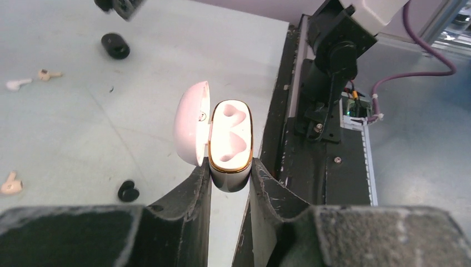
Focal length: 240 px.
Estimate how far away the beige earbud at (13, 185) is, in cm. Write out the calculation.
Actual span: about 2.0 cm
Edge pixels: (6, 180), (21, 190)
Apparent span = sqrt((21 - 6)^2 + (190 - 180)^2) = 18 px
Distance from the camera = focal length * actual span / apparent span = 240 * 2.0 / 18 = 26.7 cm
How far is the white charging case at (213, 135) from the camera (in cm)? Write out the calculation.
Actual span: about 4.3 cm
Edge pixels: (176, 114), (252, 157)
Apparent span = sqrt((252 - 176)^2 + (157 - 114)^2) = 87 px
Distance from the camera = focal length * actual span / apparent span = 240 * 4.3 / 87 = 11.9 cm
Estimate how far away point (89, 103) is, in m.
0.358
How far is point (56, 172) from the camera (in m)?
0.286
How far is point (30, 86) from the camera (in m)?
0.366
